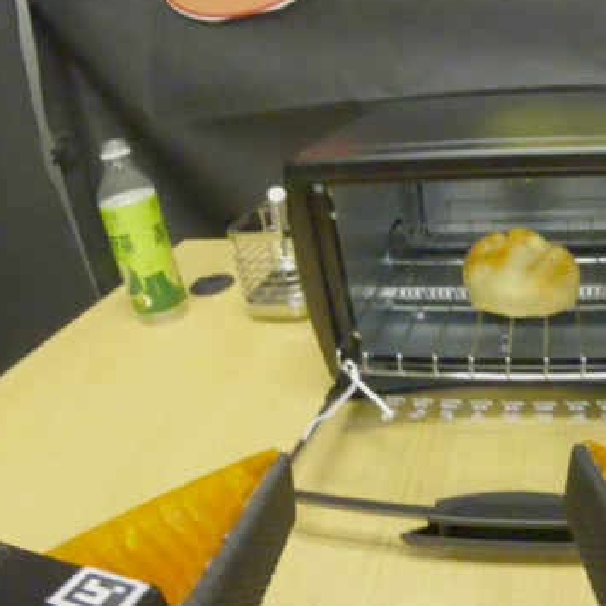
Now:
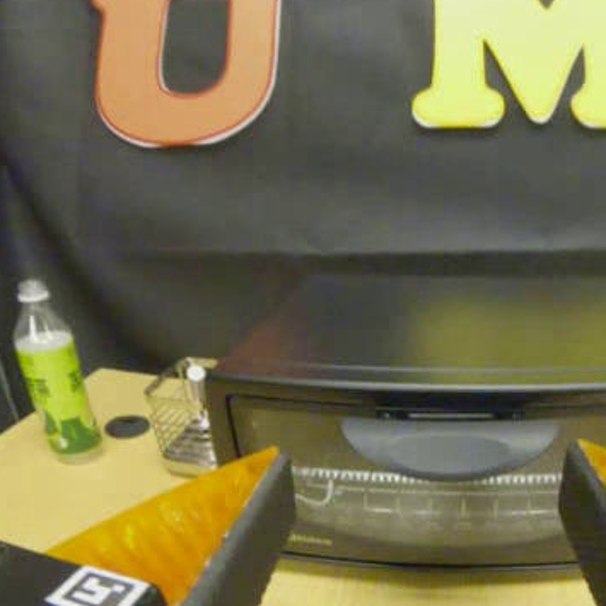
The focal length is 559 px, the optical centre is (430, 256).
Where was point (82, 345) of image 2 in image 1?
[166, 206]
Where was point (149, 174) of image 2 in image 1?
[220, 45]
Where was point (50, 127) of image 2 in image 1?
[117, 20]
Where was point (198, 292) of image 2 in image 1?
[278, 147]
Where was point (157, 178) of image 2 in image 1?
[229, 47]
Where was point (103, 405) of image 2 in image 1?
[188, 268]
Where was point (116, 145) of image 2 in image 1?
[185, 24]
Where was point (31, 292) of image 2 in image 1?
[113, 149]
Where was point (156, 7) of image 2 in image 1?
out of view
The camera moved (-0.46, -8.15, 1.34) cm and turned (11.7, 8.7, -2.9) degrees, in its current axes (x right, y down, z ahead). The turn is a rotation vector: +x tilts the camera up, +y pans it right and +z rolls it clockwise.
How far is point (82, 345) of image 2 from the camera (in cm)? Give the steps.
Match in image 1: (166, 206)
Lens distortion: too large to triangulate
Estimated depth ≈ 71.4 cm
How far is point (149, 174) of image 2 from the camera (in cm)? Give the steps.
Match in image 1: (220, 45)
Lens distortion: too large to triangulate
Estimated depth ≈ 67.1 cm
